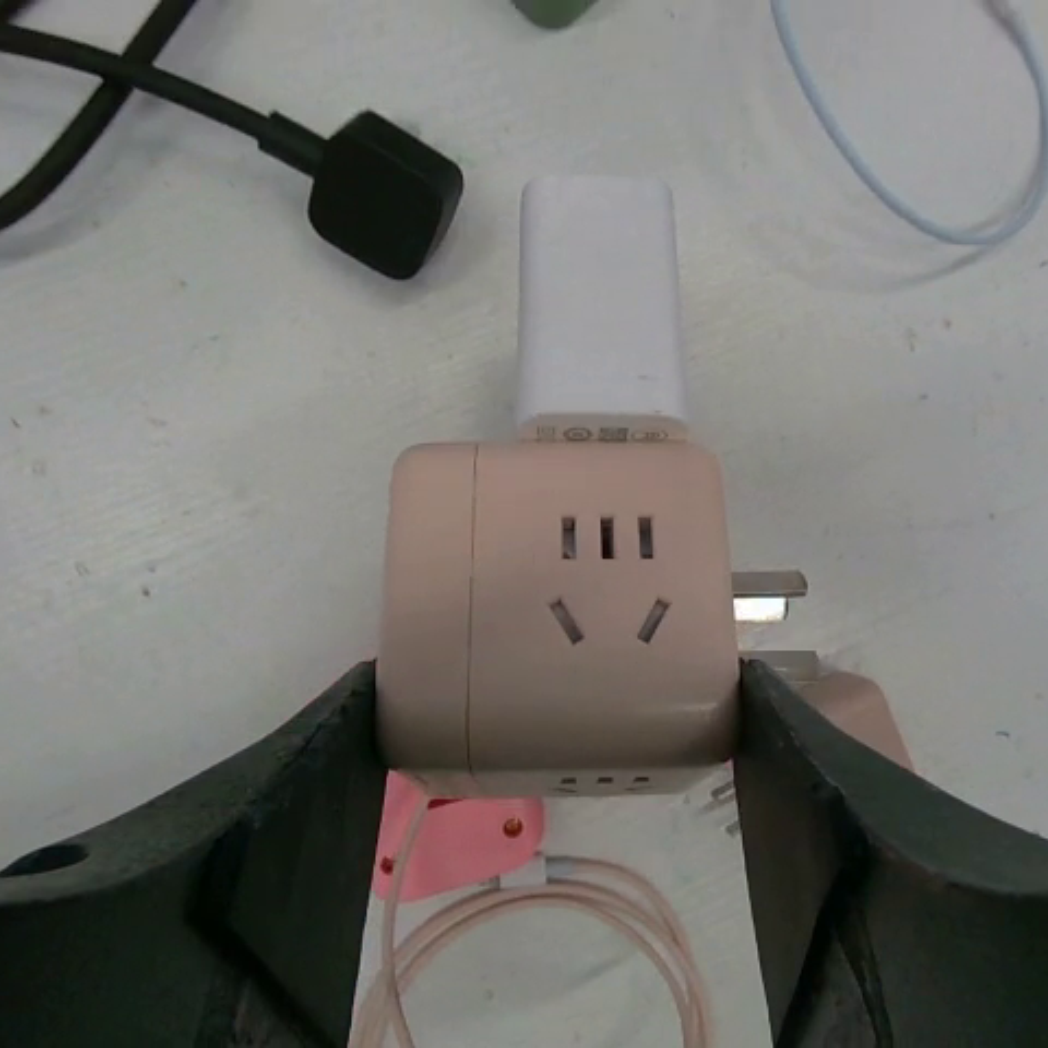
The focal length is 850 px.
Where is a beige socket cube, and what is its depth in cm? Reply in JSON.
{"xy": [562, 642], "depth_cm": 13.0}
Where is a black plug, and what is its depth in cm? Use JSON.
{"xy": [387, 195], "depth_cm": 22.4}
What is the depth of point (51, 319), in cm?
23.8
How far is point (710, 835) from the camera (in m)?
0.28
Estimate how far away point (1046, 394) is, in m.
0.30
